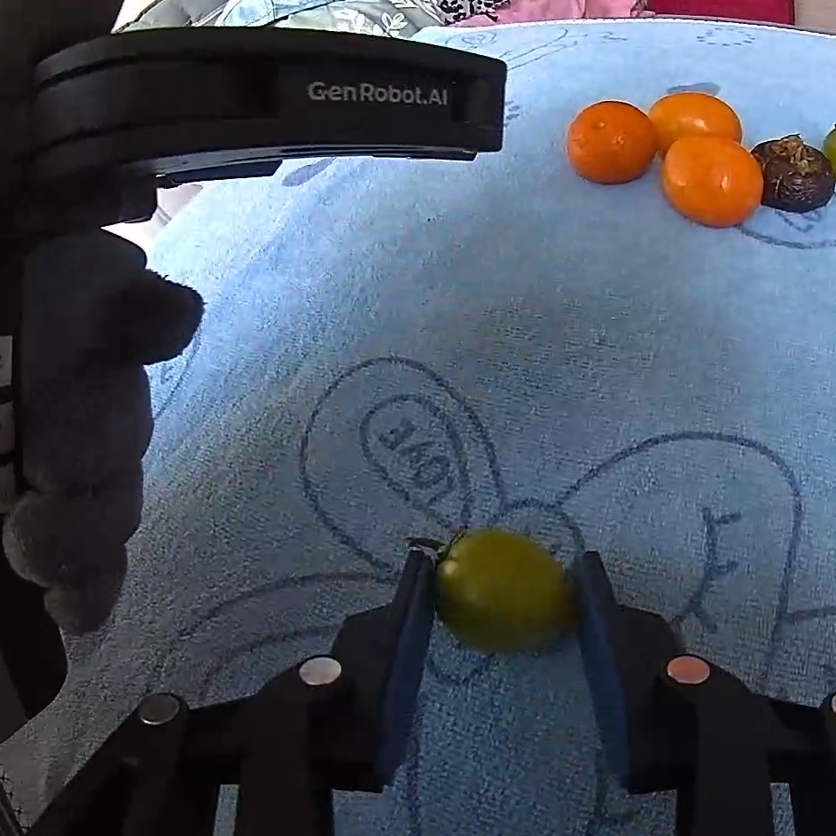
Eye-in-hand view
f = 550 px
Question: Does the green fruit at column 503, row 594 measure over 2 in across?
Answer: nope

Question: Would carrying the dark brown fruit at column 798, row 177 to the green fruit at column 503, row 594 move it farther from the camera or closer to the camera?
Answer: closer

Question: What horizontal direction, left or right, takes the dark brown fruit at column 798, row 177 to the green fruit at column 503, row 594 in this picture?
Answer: left

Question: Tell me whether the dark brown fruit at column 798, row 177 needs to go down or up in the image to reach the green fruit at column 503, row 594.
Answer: down

